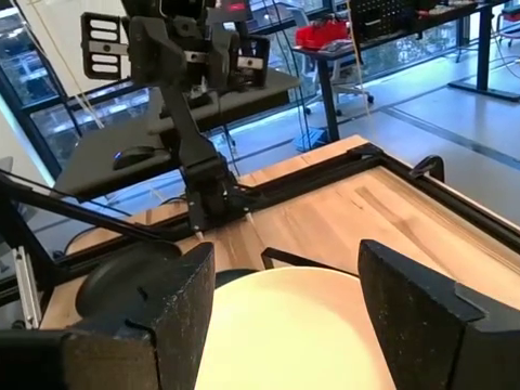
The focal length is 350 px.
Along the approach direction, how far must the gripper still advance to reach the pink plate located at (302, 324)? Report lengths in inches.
4.8 in along the approach axis.
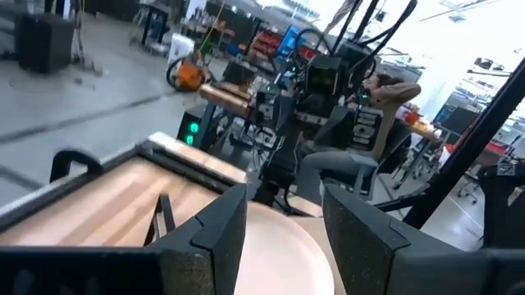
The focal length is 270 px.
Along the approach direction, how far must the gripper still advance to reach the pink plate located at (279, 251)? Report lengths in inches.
7.5 in along the approach axis.
